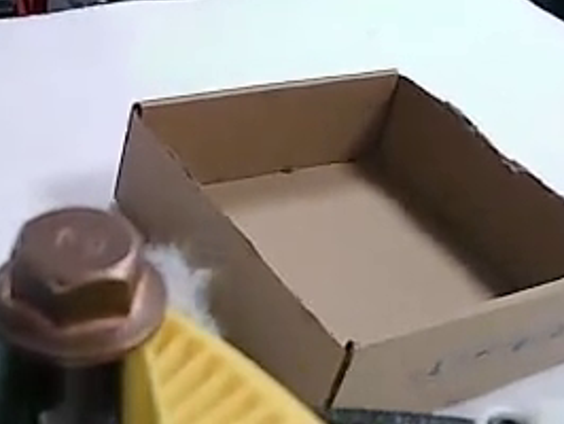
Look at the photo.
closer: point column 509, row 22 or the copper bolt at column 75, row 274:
the copper bolt at column 75, row 274
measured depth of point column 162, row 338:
4.5 inches
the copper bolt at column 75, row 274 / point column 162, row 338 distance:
0.5 inches
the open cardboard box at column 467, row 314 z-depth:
14.2 inches
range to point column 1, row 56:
22.1 inches
